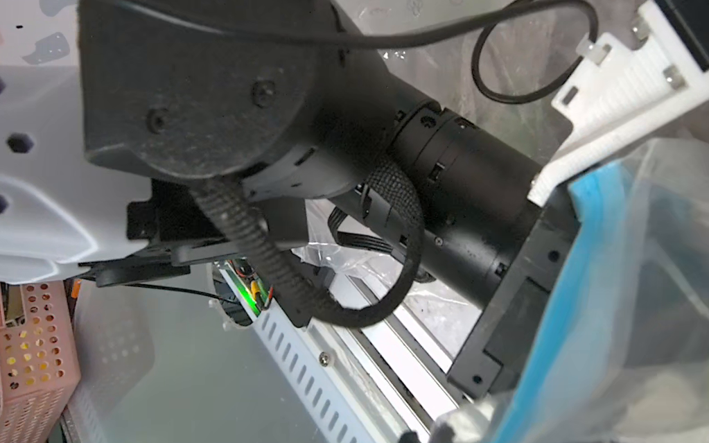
> Let me know whether the spot at (97, 200) is farther from the camera than 84 millimetres.
Yes
> Now find how far the spot at (131, 319) is from the spot at (514, 323). Measure in millimeters.
567 millimetres
> Tell me the distance from the camera to the spot at (601, 159). Measure in millimeters.
142 millimetres
> How far apart, point to point, are the spot at (291, 90) and the spot at (601, 159) in millimeters?
102 millimetres
> Of the spot at (241, 376) and the spot at (291, 90), which has the smaller depth?
The spot at (291, 90)
> How far from the camera would you say the spot at (131, 319) is in millimeters?
609 millimetres
> Is the spot at (514, 323) further back in the scene than the spot at (269, 404)?
No
> Say how far the spot at (241, 376) is from the spot at (269, 404). Measure in millimeters.
43 millimetres
